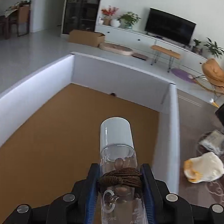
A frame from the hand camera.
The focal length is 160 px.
> Along the camera's viewing axis, how much farther is point [190, 79] than the container located at [173, 115]?
Roughly 1804 mm.
> Along the camera's viewing axis, how much farther is point [209, 61] than point [58, 183]?
Roughly 1630 mm.
> Along the camera's viewing axis, how much farther is point [93, 134] than point [7, 152]?
Roughly 84 mm.
> Along the camera's viewing axis, how much farther is the knitted cream mitt located at [204, 167] than point [117, 195]?
Roughly 184 mm.
> Depth reading at point [133, 17]?
Roughly 2546 mm.
